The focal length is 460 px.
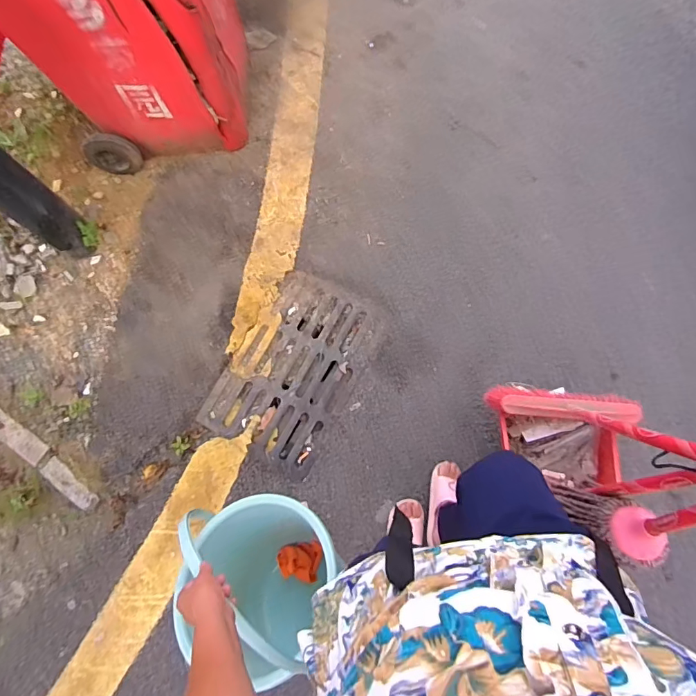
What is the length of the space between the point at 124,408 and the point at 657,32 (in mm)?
2301

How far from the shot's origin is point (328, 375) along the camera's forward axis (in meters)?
1.48

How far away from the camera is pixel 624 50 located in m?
1.69

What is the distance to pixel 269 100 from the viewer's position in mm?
1681

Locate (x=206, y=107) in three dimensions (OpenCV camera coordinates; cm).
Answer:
(-42.4, -72.1, 138.5)

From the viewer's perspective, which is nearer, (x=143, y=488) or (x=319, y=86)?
(x=143, y=488)

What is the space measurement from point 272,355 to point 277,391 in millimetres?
120

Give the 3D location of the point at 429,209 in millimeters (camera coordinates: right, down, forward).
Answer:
(275, -467, 1561)

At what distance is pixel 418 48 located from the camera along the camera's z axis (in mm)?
1713

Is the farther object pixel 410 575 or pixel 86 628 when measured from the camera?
pixel 86 628

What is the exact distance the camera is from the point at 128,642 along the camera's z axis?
125.7 cm

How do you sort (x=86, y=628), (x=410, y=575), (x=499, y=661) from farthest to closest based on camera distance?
(x=86, y=628) > (x=410, y=575) > (x=499, y=661)

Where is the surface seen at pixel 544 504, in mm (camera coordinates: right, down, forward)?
(308, 245, 723)

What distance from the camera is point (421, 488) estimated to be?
1323 millimetres

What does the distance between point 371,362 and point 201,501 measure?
656mm

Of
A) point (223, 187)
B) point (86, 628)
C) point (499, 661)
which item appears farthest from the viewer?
point (223, 187)

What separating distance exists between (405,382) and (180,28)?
3.670ft

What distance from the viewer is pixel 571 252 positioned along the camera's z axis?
4.917ft

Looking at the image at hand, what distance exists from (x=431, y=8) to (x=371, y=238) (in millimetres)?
985

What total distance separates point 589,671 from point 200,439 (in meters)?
1.34

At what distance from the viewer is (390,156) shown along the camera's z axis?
1.62 meters

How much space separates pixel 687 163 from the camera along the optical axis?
158.6 centimetres

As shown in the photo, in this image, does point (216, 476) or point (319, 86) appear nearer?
point (216, 476)
